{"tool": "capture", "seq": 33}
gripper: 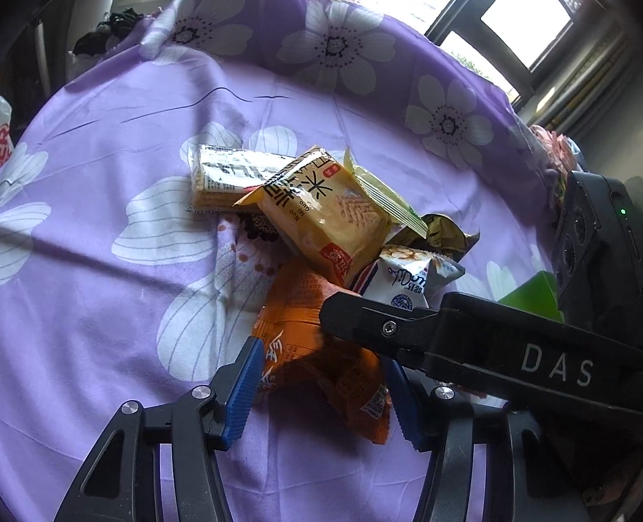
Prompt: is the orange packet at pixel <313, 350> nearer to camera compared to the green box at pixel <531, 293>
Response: yes

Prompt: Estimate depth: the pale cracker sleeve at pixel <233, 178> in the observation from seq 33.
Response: 16.7 cm

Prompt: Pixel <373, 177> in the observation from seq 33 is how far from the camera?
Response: 17.3 cm

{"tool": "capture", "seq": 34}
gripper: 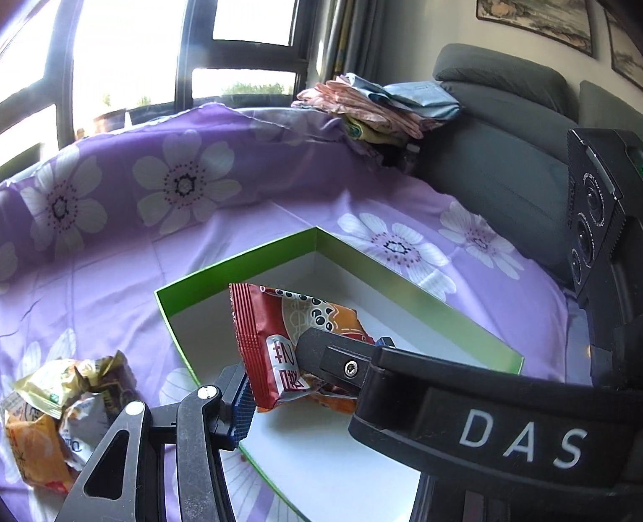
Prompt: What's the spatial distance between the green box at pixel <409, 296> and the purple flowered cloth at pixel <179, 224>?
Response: 41.2 cm

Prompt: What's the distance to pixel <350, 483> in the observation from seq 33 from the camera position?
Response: 10.0 cm

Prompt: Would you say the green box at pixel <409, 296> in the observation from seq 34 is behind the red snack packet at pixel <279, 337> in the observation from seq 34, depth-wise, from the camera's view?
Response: yes

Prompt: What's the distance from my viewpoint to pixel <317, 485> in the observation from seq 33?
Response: 9.5 cm

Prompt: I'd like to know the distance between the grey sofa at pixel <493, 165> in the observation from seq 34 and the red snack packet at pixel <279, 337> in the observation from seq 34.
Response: 76.4 cm

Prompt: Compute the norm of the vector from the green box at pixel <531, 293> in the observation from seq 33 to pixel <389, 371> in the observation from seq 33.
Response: 22.0 cm

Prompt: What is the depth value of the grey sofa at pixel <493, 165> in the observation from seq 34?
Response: 58.5 cm

